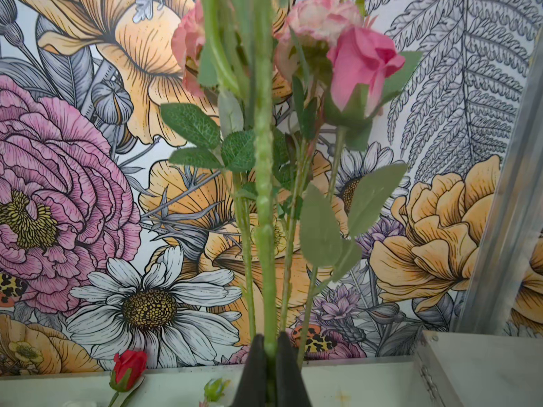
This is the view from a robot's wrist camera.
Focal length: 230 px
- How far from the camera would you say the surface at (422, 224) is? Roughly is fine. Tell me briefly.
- Somewhere near 14 in.
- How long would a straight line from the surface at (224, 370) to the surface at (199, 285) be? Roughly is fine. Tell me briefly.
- It's about 7 in.
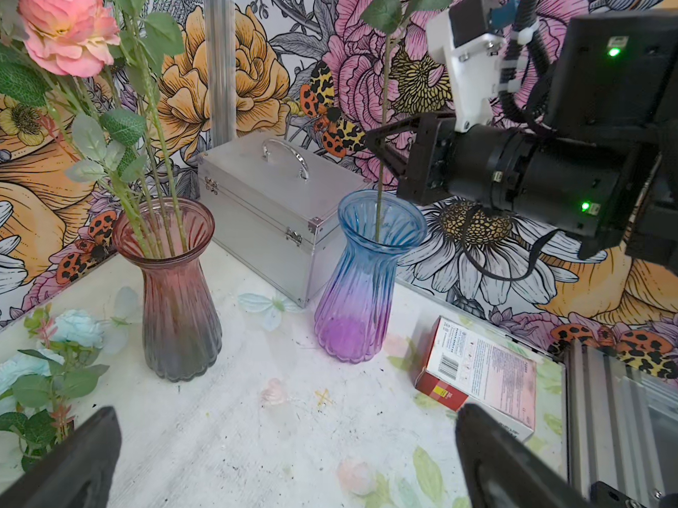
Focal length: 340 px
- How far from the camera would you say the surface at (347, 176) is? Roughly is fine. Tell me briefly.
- Somewhere near 22 in.
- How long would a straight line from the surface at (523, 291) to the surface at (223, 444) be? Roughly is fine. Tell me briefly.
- It's about 21 in.
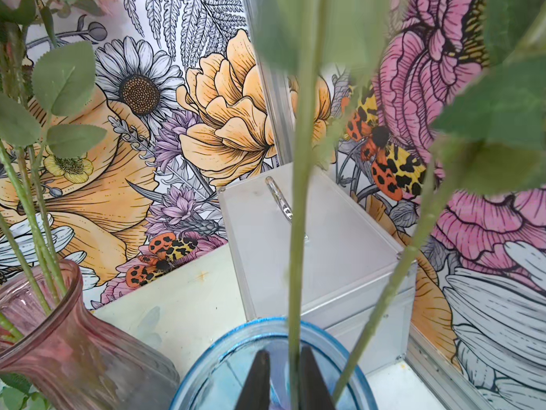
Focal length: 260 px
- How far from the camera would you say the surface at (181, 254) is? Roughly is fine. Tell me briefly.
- Somewhere near 22 in.
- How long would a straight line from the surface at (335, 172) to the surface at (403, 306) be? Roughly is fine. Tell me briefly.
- It's about 9 in.
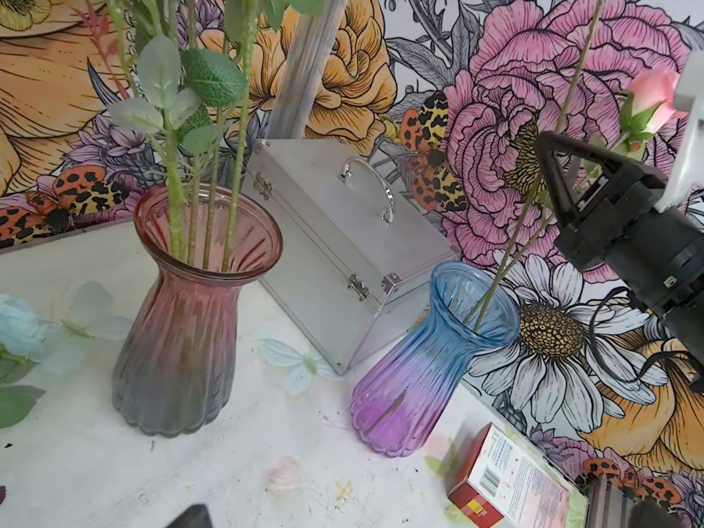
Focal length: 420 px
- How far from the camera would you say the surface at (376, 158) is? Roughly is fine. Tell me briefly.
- Somewhere near 27 in.
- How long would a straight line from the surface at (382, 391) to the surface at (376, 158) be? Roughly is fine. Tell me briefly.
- It's about 14 in.
